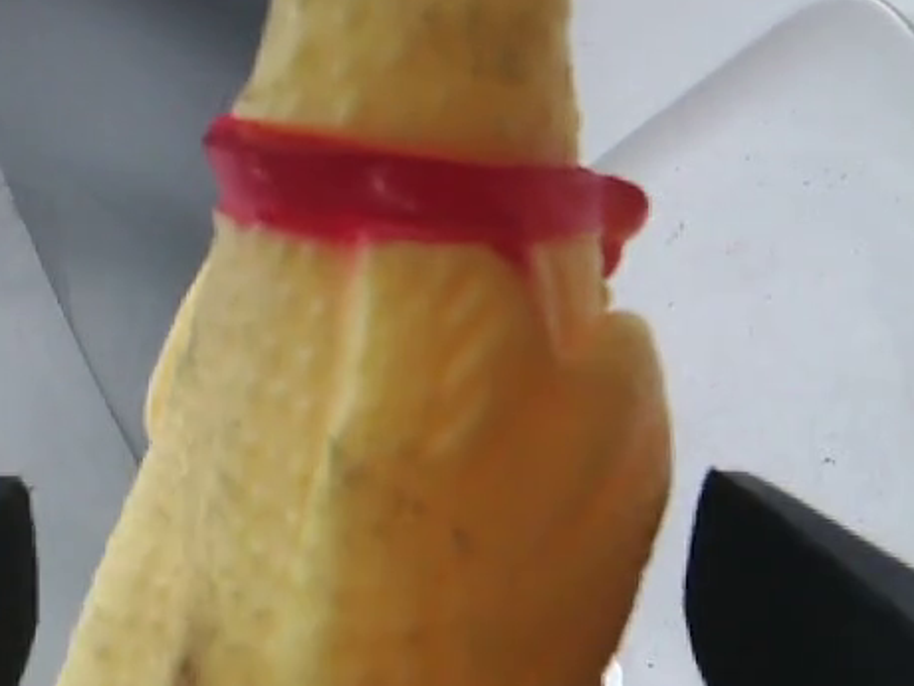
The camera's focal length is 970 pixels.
Q1. Given the gripper's current pointing direction, how far ahead of the fingertips is the plate near (809, 266) (centimetres)? No need to be exact.
A1. Approximately 21 cm.

Q2. Say how far the tool tip is from the chicken near (365, 589). Measure in centimetres. No need to be exact.
A2. Around 4 cm, I'd say.

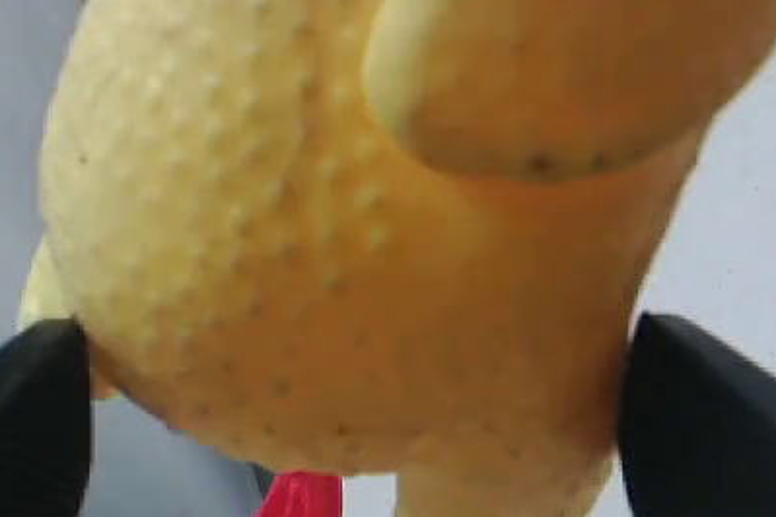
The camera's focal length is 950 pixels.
Q3. Say how far the tool tip is from the chicken near (428, 12). Measure in centimetres. No need to be exact.
A3. Around 6 cm, I'd say.

